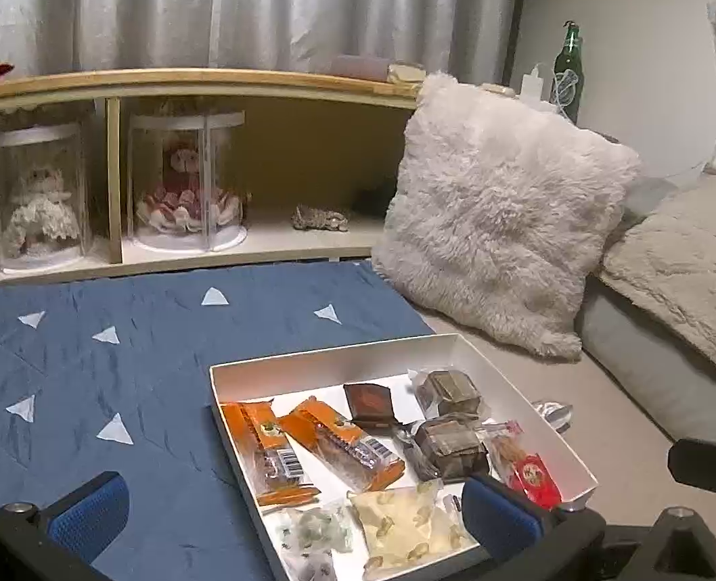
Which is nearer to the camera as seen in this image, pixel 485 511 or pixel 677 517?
pixel 677 517

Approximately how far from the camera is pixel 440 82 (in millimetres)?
762

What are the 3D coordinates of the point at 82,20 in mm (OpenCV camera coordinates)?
(-485, -528, 743)

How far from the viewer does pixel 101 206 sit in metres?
0.717

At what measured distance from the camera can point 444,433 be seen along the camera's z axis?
478 millimetres

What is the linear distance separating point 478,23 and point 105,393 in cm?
116.5

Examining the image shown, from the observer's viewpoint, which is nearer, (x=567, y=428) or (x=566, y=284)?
(x=567, y=428)

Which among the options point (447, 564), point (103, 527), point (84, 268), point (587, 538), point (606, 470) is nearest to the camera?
point (587, 538)

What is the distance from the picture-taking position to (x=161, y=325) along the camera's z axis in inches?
23.30

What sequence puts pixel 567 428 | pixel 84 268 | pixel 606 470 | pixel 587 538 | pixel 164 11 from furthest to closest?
1. pixel 164 11
2. pixel 84 268
3. pixel 567 428
4. pixel 606 470
5. pixel 587 538

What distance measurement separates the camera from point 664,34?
0.861 meters

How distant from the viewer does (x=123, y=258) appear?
2.312 feet

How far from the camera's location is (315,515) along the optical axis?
1.252ft

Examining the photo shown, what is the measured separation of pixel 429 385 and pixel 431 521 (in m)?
0.191

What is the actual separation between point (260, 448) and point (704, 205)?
770mm

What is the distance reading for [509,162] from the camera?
69.1 centimetres

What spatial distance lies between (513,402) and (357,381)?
0.184 metres

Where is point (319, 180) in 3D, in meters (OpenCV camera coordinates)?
(-0.079, -0.236, 1.059)

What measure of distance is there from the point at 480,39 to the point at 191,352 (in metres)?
1.044

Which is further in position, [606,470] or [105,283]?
[105,283]

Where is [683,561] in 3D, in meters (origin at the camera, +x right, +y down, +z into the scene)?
(0.067, 0.050, 0.074)

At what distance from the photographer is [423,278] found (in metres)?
0.754

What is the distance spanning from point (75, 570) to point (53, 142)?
2.386ft
